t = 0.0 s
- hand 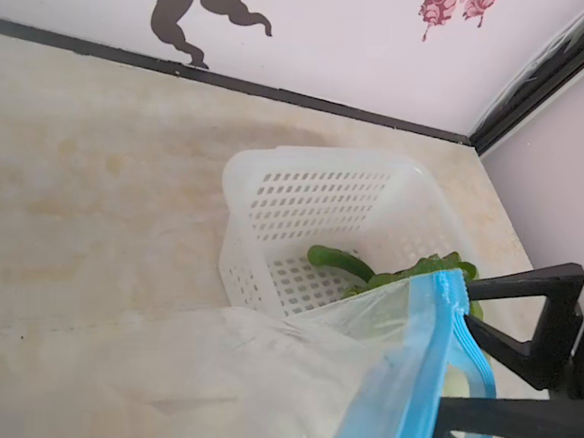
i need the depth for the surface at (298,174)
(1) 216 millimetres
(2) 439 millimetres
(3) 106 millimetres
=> (2)
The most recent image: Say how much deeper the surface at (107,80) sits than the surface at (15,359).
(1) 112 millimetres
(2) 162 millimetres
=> (2)
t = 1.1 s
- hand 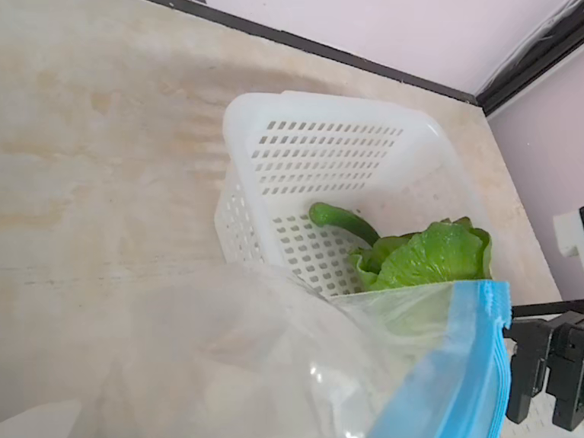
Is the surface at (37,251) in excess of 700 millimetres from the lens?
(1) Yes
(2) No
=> (2)
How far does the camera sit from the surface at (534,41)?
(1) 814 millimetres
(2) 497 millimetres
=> (1)
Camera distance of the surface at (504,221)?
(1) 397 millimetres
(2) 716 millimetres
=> (2)
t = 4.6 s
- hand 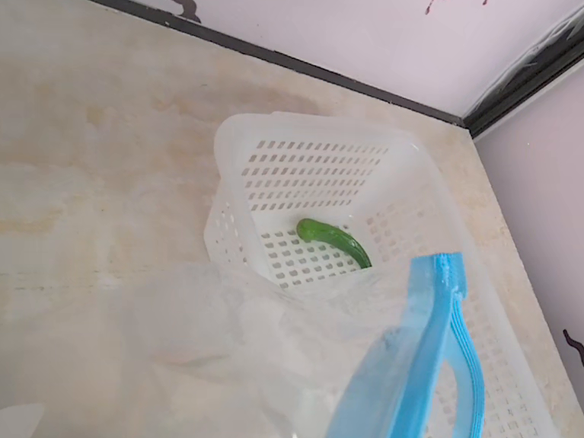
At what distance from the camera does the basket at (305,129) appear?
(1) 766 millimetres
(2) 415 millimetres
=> (2)
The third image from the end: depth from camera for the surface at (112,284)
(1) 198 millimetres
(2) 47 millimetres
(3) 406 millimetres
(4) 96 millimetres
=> (3)
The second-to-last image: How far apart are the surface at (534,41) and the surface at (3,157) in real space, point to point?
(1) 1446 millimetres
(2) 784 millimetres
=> (2)
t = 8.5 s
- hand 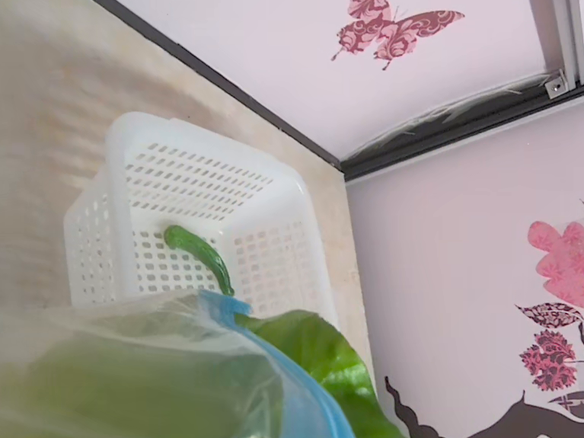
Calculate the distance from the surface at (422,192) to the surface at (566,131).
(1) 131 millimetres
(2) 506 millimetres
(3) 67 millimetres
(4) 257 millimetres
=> (4)
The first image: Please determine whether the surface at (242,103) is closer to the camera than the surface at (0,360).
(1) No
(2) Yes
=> (1)
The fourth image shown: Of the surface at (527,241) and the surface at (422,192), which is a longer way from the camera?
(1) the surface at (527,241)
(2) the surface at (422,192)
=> (2)
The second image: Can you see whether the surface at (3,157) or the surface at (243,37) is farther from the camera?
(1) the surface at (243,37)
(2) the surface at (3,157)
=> (1)
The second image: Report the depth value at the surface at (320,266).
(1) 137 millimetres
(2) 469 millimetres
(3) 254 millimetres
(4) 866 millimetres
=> (2)
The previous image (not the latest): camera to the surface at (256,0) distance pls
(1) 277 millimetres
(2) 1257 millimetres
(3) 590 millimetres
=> (3)
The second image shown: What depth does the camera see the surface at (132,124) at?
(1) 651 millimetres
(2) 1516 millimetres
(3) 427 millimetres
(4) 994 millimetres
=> (3)
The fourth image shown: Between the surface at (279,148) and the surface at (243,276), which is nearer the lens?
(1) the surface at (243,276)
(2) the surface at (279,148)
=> (1)
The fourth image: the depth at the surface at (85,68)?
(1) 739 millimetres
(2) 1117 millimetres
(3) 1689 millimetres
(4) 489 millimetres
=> (4)
